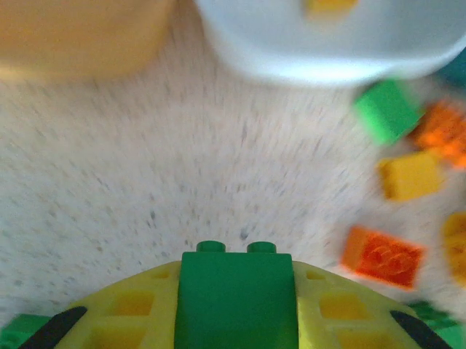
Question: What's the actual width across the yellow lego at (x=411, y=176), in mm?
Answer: About 40 mm.

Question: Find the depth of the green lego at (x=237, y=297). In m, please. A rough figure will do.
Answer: 0.07 m.

